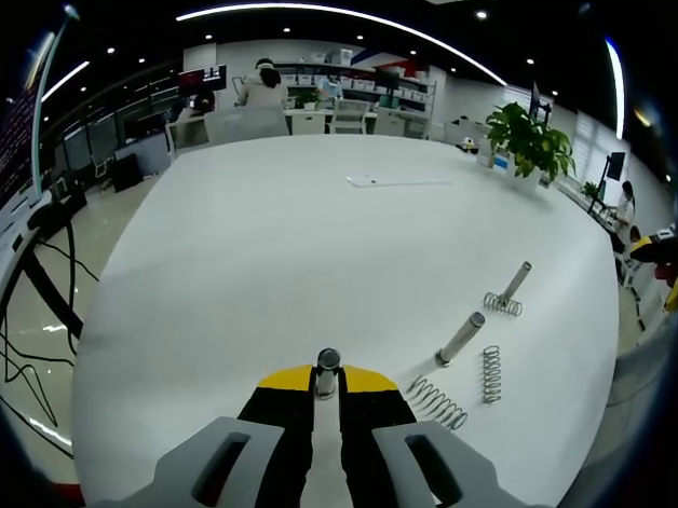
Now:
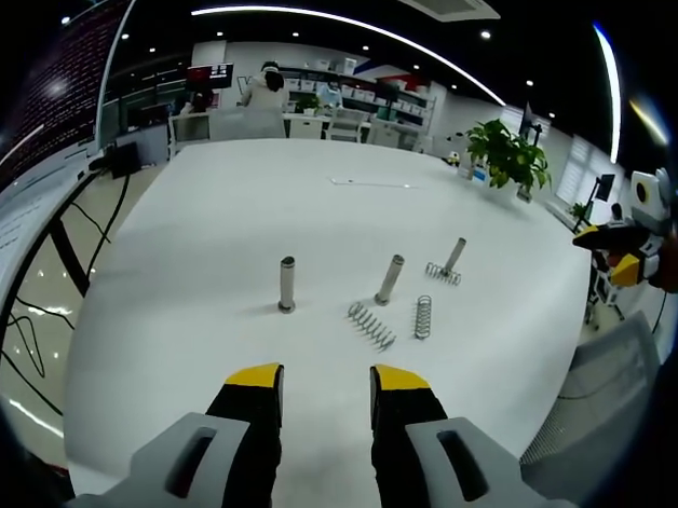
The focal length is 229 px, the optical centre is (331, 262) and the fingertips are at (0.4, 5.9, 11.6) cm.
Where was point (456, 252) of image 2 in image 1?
[517, 280]
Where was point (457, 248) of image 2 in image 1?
[519, 275]
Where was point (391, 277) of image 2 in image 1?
[462, 338]
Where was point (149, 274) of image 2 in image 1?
[138, 339]
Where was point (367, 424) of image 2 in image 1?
out of view
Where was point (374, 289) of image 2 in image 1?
[431, 343]
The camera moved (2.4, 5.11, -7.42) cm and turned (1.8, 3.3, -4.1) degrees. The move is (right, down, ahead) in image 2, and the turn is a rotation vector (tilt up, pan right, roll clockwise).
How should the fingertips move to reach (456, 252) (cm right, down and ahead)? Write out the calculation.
In image 1: (517, 280)
Lens distortion: too large to triangulate
Estimated depth ≈ 27.0 cm
Right of the camera ≈ 16.5 cm
Down from the camera ≈ -1.3 cm
Offset = (right, down, depth) - fingertips = (16.5, -1.3, 27.0) - (0.4, 5.9, 11.6) = (16.1, -7.2, 15.4) cm
If I closed now, would that point be between the fingertips? no
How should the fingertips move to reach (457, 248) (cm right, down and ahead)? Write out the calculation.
In image 1: (519, 275)
Lens distortion: too large to triangulate
Estimated depth ≈ 26.6 cm
Right of the camera ≈ 16.5 cm
Down from the camera ≈ -1.8 cm
Offset = (right, down, depth) - fingertips = (16.5, -1.8, 26.6) - (0.4, 5.9, 11.6) = (16.1, -7.7, 15.0) cm
If I closed now, would that point be between the fingertips? no
